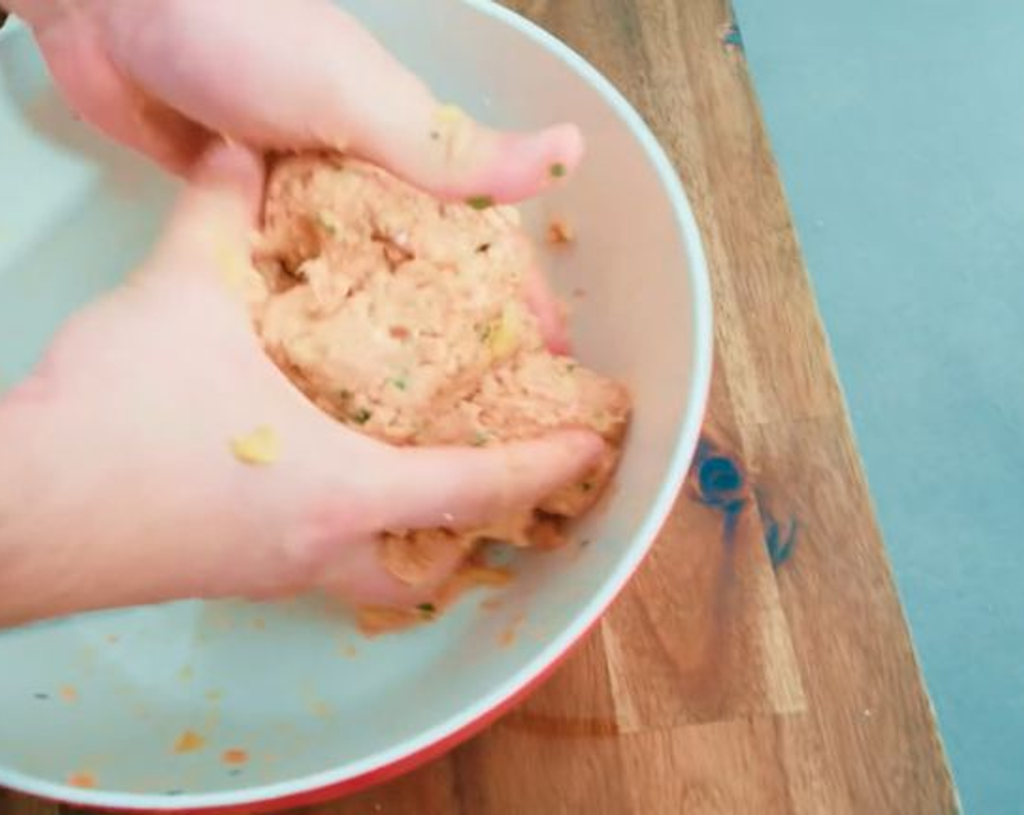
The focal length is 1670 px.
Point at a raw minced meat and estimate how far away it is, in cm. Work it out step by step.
Position in the image: (422, 332)
Opposite edges: (275, 166), (582, 511)
Apparent span = sqrt((582 - 275)^2 + (511 - 166)^2) = 462 px
Actual span: about 13.5 cm
Distance from the camera = focal length * actual span / apparent span = 1670 * 13.5 / 462 = 48.8 cm
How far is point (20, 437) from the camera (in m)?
0.436
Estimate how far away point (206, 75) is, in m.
0.471
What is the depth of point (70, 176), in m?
0.548
